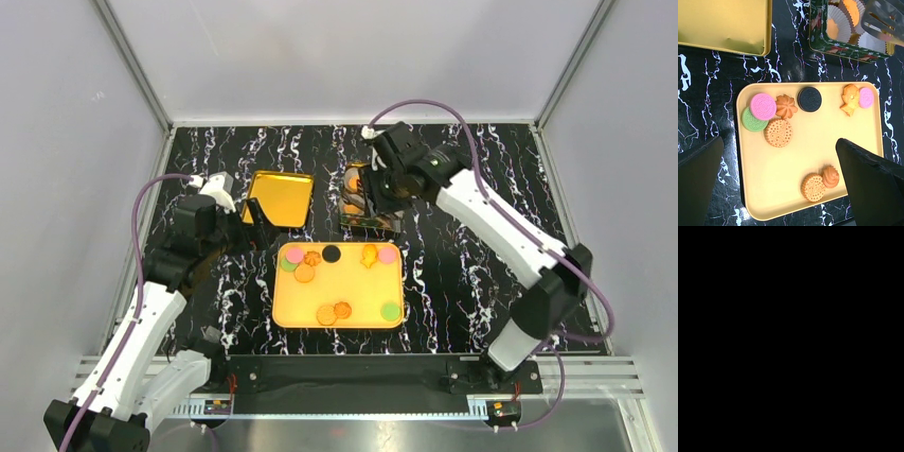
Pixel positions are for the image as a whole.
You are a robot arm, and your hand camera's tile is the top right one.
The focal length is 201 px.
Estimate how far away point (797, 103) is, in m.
0.36
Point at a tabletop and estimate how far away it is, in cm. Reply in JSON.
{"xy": [678, 109], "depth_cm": 28.4}
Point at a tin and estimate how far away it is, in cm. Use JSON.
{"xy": [848, 50], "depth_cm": 36.9}
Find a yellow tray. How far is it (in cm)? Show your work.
Position in the image: (771, 191)
Opposite edges: (805, 83), (816, 204)
Span in pixels = √((816 - 805)² + (204 - 83)²) = 121 px
True span ≈ 22.1 cm
Distance from the camera = focal length · true span / span in pixels = 201 · 22.1 / 121 = 36.7 cm
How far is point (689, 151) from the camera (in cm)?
10.8
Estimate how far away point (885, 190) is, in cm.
8.1
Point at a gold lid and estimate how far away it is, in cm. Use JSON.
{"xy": [709, 16], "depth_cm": 30.2}
